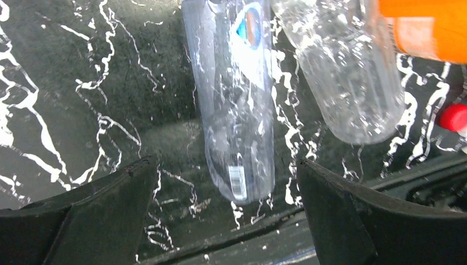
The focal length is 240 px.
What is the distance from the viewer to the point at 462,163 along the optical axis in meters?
0.336

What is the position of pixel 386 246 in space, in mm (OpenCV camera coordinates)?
(44, 31, 65)

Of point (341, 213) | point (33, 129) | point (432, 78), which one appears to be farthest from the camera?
point (432, 78)

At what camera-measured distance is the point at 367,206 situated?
7.5 centimetres

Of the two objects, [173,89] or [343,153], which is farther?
[343,153]

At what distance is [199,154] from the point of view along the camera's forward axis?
22.7cm

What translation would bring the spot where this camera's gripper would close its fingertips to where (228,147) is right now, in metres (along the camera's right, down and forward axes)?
(0.002, -0.008, 0.023)

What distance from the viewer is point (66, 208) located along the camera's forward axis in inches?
2.86

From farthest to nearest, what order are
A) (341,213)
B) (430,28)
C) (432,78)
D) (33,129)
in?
(432,78)
(33,129)
(430,28)
(341,213)

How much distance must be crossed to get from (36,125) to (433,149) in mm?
434

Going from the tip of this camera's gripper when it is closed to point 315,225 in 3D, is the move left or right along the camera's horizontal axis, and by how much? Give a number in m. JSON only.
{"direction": "right", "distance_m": 0.046}

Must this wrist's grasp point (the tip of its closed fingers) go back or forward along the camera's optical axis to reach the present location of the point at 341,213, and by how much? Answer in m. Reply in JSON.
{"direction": "back", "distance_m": 0.058}

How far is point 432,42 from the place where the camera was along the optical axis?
162 mm

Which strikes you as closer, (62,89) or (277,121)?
(62,89)

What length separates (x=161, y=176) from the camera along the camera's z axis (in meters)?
0.228

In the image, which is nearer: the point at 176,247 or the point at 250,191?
the point at 250,191

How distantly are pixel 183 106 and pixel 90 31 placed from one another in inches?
3.32

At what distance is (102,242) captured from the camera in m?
0.090

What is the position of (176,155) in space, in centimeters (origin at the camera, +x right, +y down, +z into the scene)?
(-4.8, 1.9, 22.1)

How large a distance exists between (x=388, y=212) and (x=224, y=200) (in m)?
0.206

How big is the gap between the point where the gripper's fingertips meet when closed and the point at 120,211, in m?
0.066

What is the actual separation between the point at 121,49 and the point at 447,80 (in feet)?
1.084

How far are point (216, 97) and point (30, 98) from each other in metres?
0.137

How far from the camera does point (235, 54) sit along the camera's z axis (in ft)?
0.485

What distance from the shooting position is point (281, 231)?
310 mm

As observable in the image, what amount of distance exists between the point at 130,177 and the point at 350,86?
0.543 feet

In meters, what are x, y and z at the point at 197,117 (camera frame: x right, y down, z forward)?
(-0.027, -0.015, 0.210)
